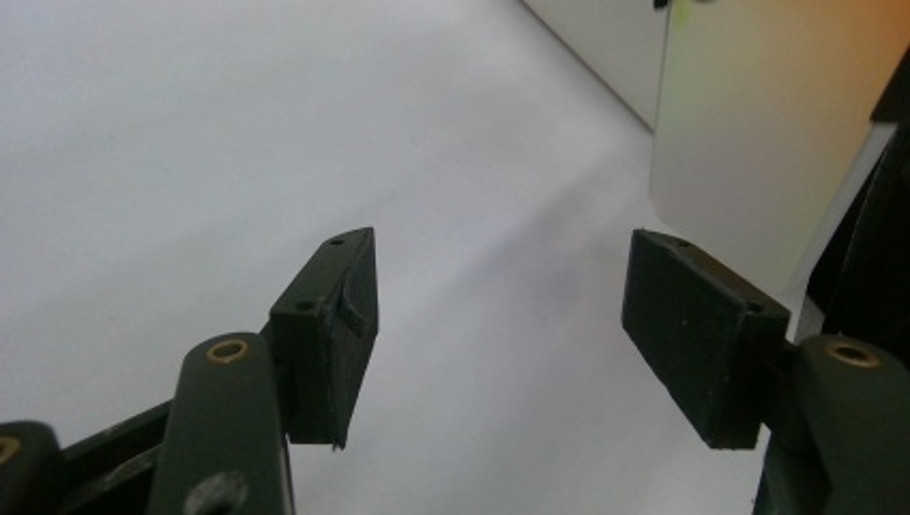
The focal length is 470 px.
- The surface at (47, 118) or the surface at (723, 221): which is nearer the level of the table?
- The surface at (47, 118)
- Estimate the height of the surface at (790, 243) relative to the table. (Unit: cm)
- 9.2cm
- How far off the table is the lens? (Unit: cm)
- 17.8cm
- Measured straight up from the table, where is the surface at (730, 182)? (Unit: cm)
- 8.8cm
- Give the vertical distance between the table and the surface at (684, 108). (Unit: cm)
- 9.4cm
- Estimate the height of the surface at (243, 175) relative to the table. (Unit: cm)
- 0.0cm
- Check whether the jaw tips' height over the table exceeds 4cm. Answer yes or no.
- Yes
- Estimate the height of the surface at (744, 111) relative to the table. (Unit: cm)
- 11.2cm
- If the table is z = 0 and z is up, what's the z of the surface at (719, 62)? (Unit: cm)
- 11.7cm
